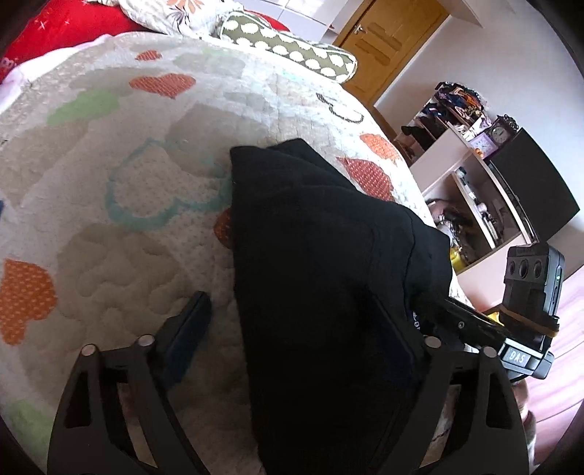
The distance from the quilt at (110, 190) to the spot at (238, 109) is 7.0 in.
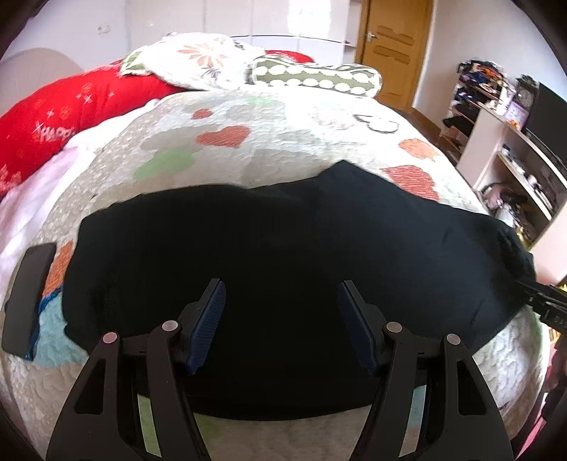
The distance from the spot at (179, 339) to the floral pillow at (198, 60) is 28.3 in.
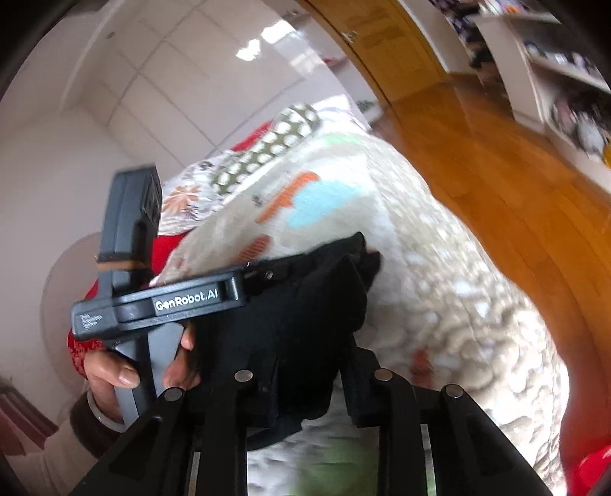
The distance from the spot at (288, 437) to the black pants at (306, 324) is 3.2 in.
